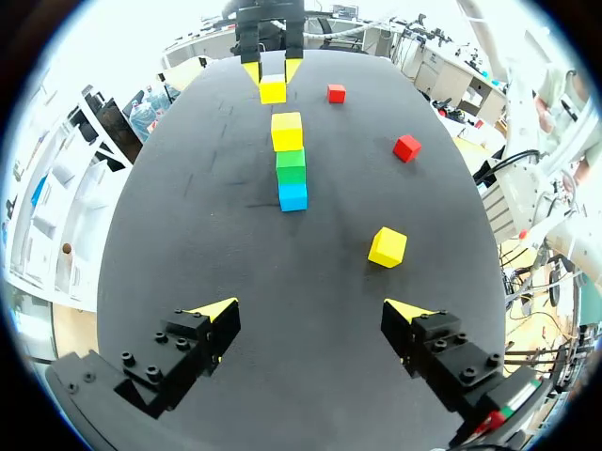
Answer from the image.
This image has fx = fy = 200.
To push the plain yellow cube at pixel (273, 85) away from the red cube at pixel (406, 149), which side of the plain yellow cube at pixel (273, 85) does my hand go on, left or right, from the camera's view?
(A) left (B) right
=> (B)
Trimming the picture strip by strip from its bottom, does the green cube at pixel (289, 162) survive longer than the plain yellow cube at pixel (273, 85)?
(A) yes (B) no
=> (B)
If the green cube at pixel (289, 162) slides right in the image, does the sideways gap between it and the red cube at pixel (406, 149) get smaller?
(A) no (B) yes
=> (B)
